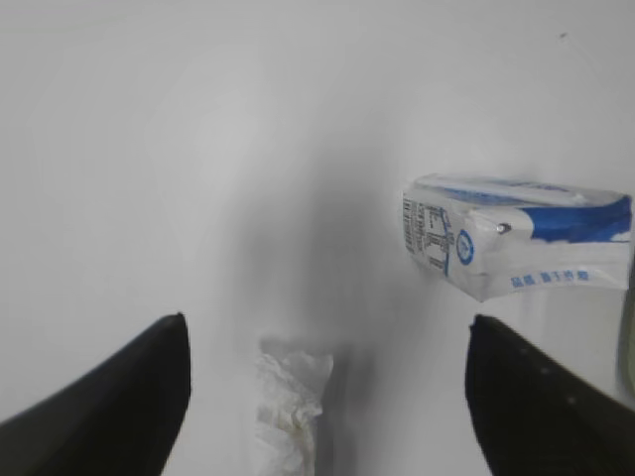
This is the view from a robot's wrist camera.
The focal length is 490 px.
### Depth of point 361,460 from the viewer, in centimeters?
About 31.8 cm from the camera.

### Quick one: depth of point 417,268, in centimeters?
30.8 cm or so.

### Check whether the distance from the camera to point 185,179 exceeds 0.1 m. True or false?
True

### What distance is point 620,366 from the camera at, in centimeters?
Around 32.1 cm.

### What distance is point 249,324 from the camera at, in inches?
Close to 12.0 in.

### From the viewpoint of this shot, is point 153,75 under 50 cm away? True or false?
True

